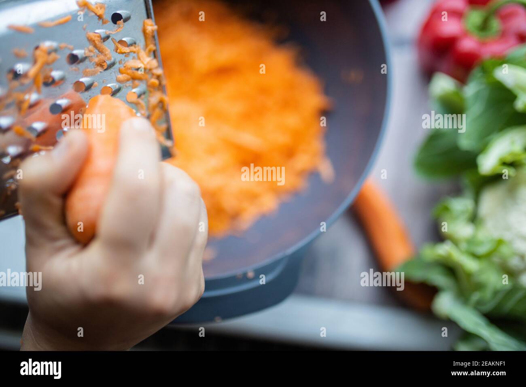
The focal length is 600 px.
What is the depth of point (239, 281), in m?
0.509
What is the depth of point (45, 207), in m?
0.342
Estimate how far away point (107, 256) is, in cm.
32.6
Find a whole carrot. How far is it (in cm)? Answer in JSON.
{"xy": [95, 164], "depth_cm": 34.7}
